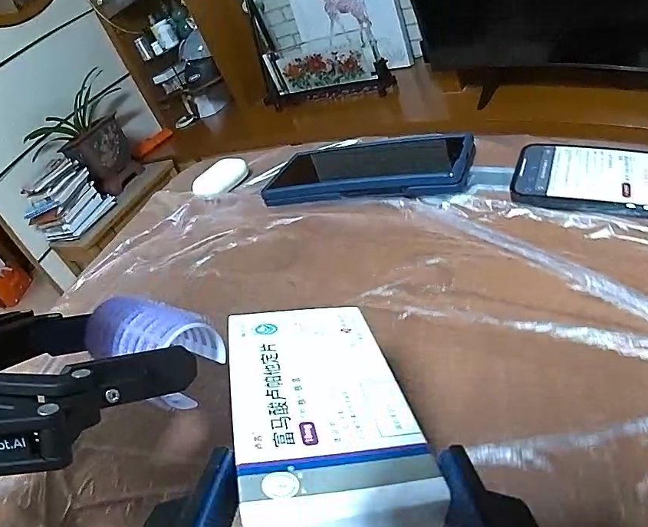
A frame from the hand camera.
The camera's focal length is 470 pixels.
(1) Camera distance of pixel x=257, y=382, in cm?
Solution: The depth is 13.2 centimetres.
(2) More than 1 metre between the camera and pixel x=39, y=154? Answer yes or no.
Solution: yes
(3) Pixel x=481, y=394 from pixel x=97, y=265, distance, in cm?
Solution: Around 39.0 centimetres.
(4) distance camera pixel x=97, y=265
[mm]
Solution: Roughly 438 millimetres from the viewpoint.
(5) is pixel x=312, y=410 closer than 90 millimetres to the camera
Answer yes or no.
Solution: no
